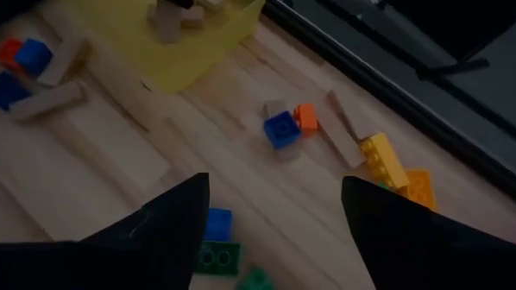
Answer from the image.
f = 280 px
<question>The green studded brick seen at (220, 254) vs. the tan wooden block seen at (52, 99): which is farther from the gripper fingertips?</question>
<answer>tan wooden block</answer>
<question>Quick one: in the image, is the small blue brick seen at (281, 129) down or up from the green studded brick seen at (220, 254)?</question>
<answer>up</answer>
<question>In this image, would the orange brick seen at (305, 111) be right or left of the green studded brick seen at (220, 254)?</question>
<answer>right</answer>
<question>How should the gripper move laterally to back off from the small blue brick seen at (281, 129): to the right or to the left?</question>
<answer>left</answer>
